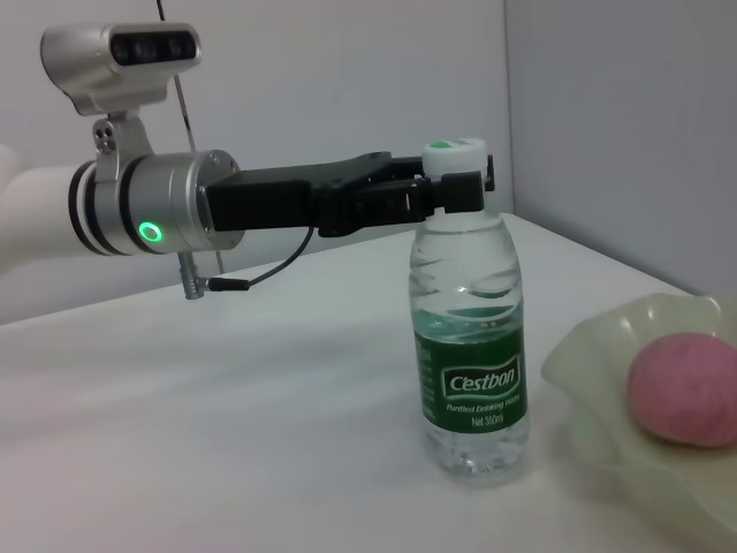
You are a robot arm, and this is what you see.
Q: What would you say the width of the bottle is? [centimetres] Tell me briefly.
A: Somewhere near 6 centimetres.
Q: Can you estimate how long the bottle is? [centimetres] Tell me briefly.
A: Maybe 15 centimetres.
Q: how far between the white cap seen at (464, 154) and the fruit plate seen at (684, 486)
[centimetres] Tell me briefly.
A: About 18 centimetres apart.
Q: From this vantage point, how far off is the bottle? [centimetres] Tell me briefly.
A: I'd say 35 centimetres.
